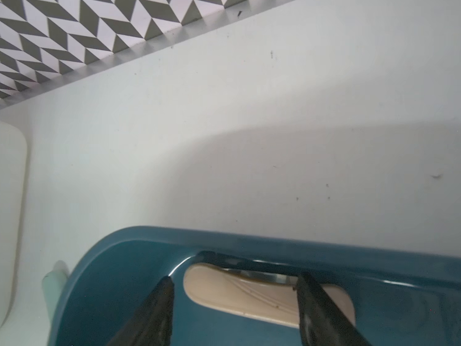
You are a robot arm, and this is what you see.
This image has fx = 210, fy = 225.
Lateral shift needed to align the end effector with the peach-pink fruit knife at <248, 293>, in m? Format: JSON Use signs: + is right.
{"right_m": 0.012}
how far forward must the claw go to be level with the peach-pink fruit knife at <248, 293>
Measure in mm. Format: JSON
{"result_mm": 6}
